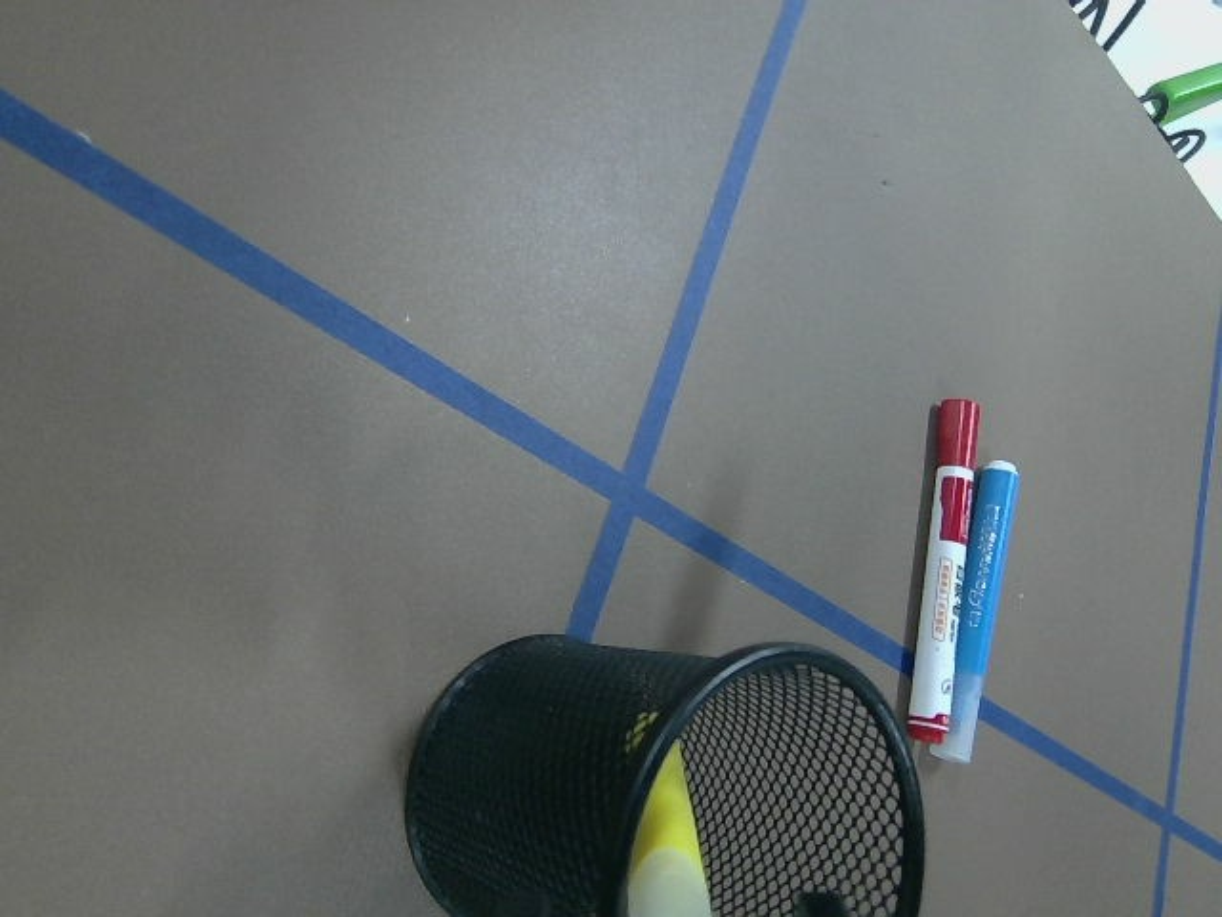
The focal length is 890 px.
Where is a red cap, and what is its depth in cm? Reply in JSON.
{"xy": [957, 411], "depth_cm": 38.3}
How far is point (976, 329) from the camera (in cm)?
41.3
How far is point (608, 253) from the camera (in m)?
0.289
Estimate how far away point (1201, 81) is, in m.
0.692
